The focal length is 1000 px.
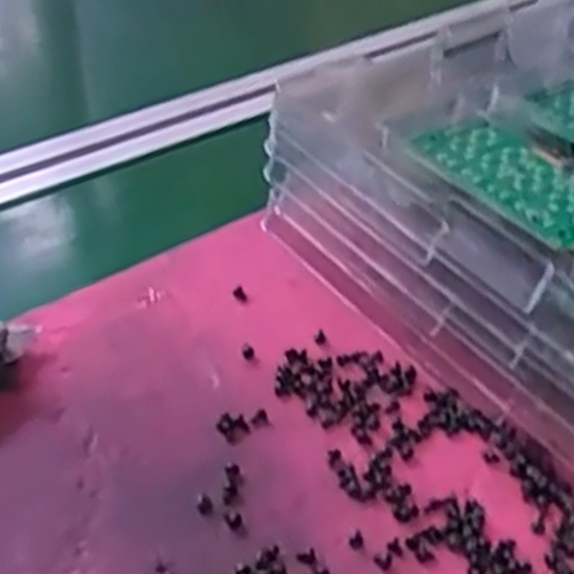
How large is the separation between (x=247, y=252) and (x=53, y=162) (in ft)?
0.445

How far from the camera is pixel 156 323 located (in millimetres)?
429

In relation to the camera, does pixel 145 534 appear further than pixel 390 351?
No

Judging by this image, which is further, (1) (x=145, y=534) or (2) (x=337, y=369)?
(2) (x=337, y=369)

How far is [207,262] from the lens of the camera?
461 mm

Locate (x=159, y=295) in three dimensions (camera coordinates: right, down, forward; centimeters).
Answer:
(-5.6, 0.3, 44.5)

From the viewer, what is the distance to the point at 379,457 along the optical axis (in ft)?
1.244

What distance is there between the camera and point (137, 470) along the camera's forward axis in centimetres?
37.4

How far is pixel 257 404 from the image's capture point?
15.60 inches

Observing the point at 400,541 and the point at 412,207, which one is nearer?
the point at 400,541

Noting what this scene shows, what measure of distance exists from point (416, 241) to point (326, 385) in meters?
0.068

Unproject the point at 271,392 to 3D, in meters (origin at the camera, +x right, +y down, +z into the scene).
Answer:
(-0.006, 0.041, 0.402)

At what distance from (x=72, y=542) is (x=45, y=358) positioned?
0.278 ft

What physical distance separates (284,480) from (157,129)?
256mm

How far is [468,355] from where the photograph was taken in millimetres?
397

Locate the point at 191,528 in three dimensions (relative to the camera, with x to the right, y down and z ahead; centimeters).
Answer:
(-3.2, 8.2, 35.6)

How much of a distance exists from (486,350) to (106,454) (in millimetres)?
148

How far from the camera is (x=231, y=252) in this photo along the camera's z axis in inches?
18.29

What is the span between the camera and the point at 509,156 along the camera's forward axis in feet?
1.362

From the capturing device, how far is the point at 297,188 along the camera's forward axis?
1.514 ft
